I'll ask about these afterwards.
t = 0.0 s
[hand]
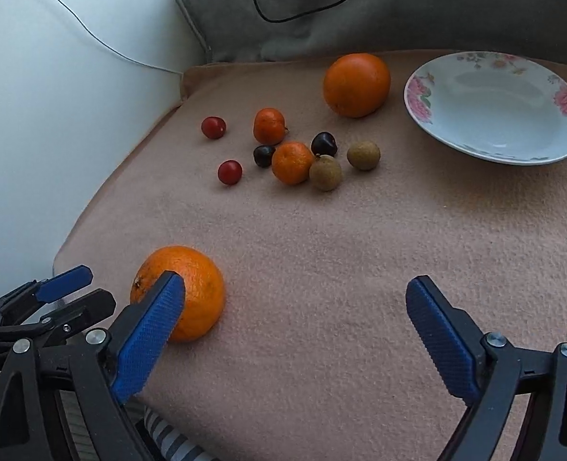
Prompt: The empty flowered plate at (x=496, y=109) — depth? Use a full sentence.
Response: The camera's distance to the empty flowered plate at (x=496, y=109) comes out to 20.6cm.

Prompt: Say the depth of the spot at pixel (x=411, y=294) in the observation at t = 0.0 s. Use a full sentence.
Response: In camera coordinates, the spot at pixel (x=411, y=294) in the observation at t = 0.0 s has a depth of 10.5cm.

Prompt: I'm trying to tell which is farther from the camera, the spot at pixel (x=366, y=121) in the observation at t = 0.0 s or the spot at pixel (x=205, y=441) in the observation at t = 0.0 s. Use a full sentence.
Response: For the spot at pixel (x=366, y=121) in the observation at t = 0.0 s versus the spot at pixel (x=205, y=441) in the observation at t = 0.0 s, the deeper object is the spot at pixel (x=366, y=121) in the observation at t = 0.0 s.

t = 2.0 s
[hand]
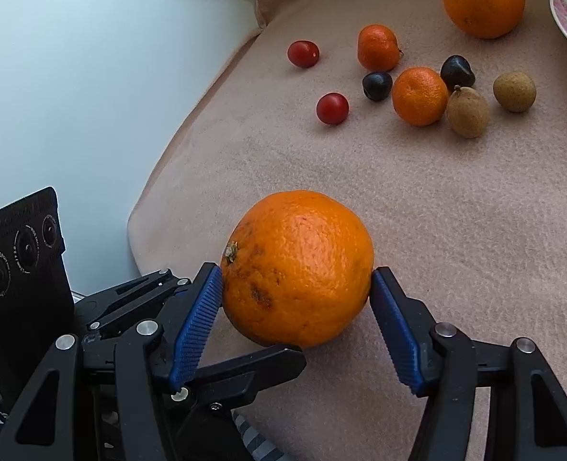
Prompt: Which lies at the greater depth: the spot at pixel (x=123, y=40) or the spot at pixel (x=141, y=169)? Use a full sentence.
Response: Of the two, the spot at pixel (x=123, y=40) and the spot at pixel (x=141, y=169), the farther is the spot at pixel (x=141, y=169).

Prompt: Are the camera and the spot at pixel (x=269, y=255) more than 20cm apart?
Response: no

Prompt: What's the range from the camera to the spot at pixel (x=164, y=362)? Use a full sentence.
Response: Seen from the camera, the spot at pixel (x=164, y=362) lies at a depth of 6.9cm.

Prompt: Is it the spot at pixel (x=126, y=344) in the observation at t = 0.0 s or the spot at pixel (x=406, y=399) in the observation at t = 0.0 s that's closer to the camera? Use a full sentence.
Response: Checking the spot at pixel (x=126, y=344) in the observation at t = 0.0 s against the spot at pixel (x=406, y=399) in the observation at t = 0.0 s, the one with less depth is the spot at pixel (x=126, y=344) in the observation at t = 0.0 s.

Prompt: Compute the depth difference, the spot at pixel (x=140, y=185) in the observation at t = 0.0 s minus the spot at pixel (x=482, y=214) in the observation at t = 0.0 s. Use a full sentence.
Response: From the viewpoint, the spot at pixel (x=140, y=185) in the observation at t = 0.0 s is farther than the spot at pixel (x=482, y=214) in the observation at t = 0.0 s by approximately 19.8cm.

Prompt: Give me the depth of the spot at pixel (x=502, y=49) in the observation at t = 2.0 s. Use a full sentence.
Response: The distance between the lens and the spot at pixel (x=502, y=49) in the observation at t = 2.0 s is 13.7cm.

